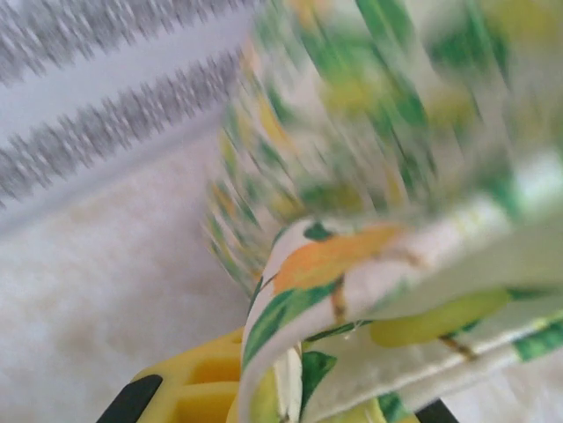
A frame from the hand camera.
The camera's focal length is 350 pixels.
Q1. Which of the spot at pixel (131, 158) and the spot at pixel (47, 246) is the camera farther from?
A1. The spot at pixel (131, 158)

Q2. Guess how far the spot at pixel (37, 92) is from the lens. Measure in centimeters. Roughly is fine. Say it as you would aloud.
A2. Forty-one centimetres

Q3. Is the spot at pixel (38, 164) at less than 100 centimetres from the camera? Answer yes or no.
A3. Yes

